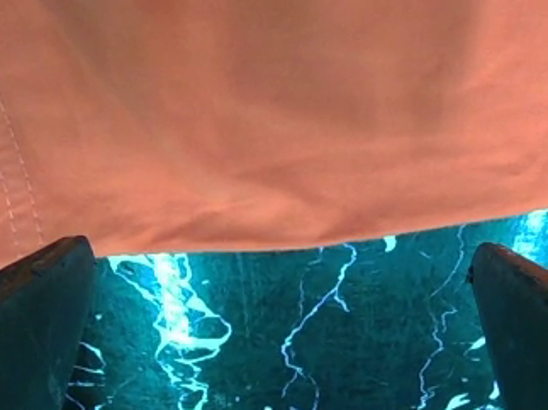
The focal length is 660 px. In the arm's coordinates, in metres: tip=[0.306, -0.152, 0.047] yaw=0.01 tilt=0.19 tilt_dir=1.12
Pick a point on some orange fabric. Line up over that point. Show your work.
Orange fabric: pixel (216, 0)
Going straight down, the gripper lands at: (275, 159)
Gap right in the picture ≈ -0.013 m
Gap up in the picture ≈ 0.045 m
Picture right, in the arm's axes = (cos(yaw), sin(yaw)) = (cos(0.01), sin(0.01)) = (1.000, 0.010)
Picture up, in the arm's axes = (-sin(yaw), cos(yaw)) = (-0.010, 1.000)
Move = gap right × picture right + gap up × picture up = -0.013 × (1.000, 0.010) + 0.045 × (-0.010, 1.000) = (-0.013, 0.045) m
Goal = tip + move = (0.306, -0.152) + (-0.013, 0.045) = (0.293, -0.107) m
Distance to move = √((-0.013)² + 0.045²) = 0.047 m
Already lined up (within 0.02 m)? 0.047 ≥ 0.02, so no
